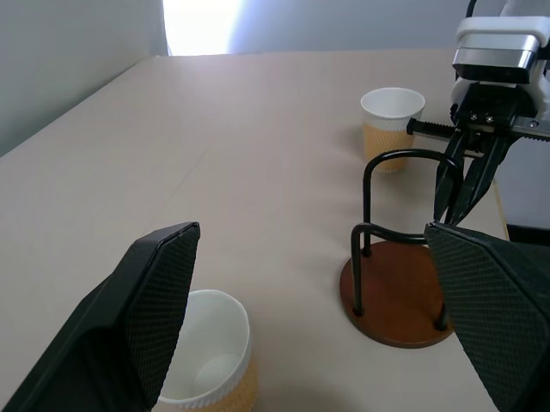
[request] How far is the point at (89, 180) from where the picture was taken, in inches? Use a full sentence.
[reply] The camera sees the point at (89, 180) at a depth of 20.3 in.
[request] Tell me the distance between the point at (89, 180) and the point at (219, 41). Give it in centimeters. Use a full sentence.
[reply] The segment joining the point at (89, 180) and the point at (219, 41) has a length of 59.6 cm.
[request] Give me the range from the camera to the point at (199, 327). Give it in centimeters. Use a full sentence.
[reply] The distance between the lens and the point at (199, 327) is 24.4 cm.
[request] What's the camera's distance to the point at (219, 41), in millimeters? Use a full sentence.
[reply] The estimated depth of the point at (219, 41) from the camera is 922 mm.
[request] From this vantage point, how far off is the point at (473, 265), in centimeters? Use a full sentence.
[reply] The point at (473, 265) has a depth from the camera of 7.7 cm.
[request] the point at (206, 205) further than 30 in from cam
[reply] nope
